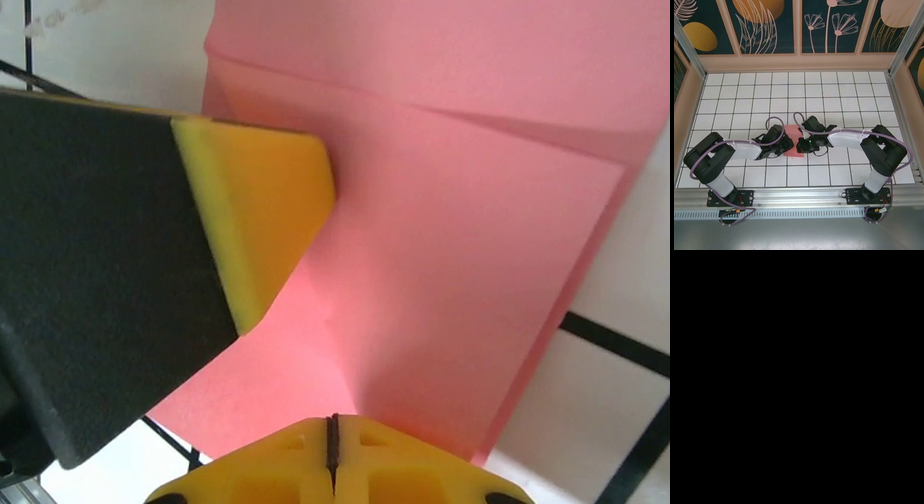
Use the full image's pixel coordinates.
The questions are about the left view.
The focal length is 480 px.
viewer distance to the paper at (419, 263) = 98 millimetres
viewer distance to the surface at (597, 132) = 77 millimetres
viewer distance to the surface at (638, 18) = 71 millimetres
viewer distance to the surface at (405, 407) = 107 millimetres
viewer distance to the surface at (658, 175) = 74 millimetres
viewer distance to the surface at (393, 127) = 95 millimetres
